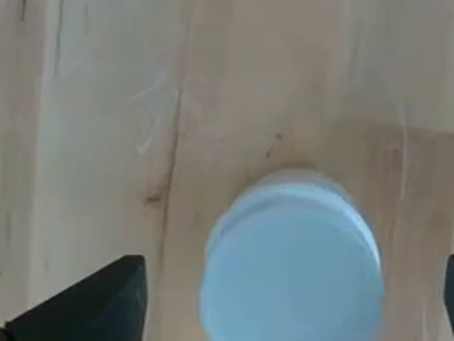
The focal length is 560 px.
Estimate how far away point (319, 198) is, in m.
0.110
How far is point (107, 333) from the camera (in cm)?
8.3
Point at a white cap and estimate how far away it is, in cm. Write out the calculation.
Position in the image: (291, 279)
Edge pixels: (203, 279), (380, 279)
Apparent size = 380 - 203 = 177 px
True size ≈ 3.4 cm
Depth = focal length × true size / apparent size = 560 × 3.4 / 177 = 10.8 cm
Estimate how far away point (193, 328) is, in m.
0.185
